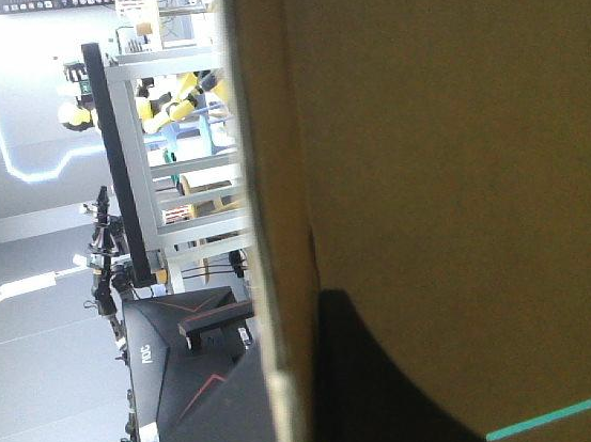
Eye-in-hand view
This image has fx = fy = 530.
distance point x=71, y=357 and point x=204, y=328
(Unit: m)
Around 1.748 m, point to point.
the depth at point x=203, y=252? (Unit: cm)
It's roughly 169.5 cm from the lens.
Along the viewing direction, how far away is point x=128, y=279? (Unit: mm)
Estimated at 1632 mm.
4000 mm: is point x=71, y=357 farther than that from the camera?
No
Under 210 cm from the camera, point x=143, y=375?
Yes
